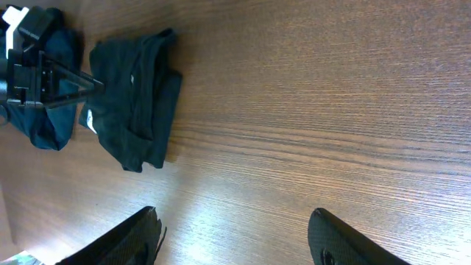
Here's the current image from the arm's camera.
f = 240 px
Which side edge of the image, left or right, would the navy cloth @ (131, 111) reach first if pushed sideways along the shortest route out?
[1] right [2] left
2
To push the small white tag @ (89, 112) off the nearer of the photo's left and right edges, which side of it do I poke, right or left?
[1] left [2] right
2
